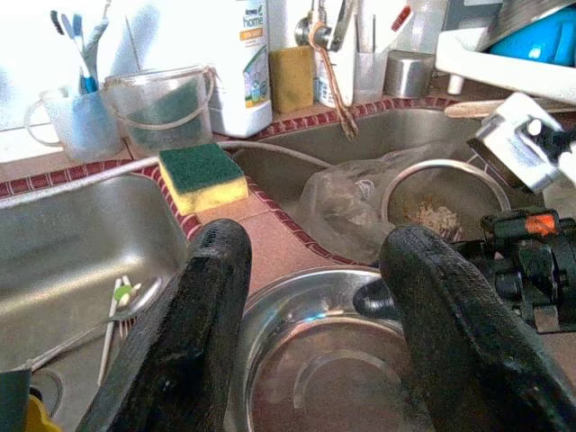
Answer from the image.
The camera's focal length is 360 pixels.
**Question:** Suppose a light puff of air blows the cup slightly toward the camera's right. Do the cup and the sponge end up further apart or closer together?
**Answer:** Closer together

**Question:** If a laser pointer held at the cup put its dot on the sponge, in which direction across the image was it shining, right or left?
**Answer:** Right

